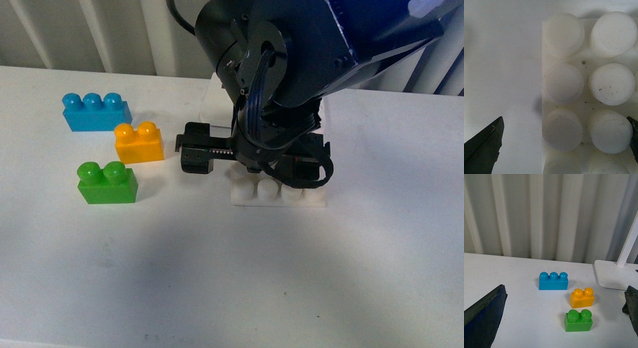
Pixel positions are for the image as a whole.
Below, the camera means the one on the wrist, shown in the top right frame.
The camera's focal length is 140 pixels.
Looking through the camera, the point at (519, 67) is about 122 millimetres away.
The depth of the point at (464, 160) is 61 millimetres.
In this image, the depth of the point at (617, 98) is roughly 86 millimetres.
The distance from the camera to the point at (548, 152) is 99 millimetres.
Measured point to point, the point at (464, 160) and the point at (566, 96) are 59 millimetres apart.
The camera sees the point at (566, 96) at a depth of 87 millimetres.
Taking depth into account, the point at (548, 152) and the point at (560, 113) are 32 millimetres apart.
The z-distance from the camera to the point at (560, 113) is 89 millimetres.
